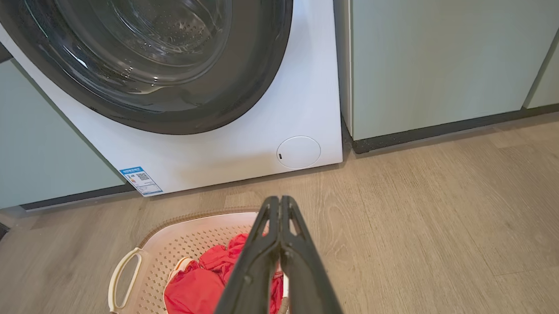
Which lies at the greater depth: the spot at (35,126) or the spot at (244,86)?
spot at (35,126)
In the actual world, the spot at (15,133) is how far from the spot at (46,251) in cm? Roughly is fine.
39
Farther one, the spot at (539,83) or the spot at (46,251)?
spot at (46,251)
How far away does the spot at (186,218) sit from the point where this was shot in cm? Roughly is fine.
49
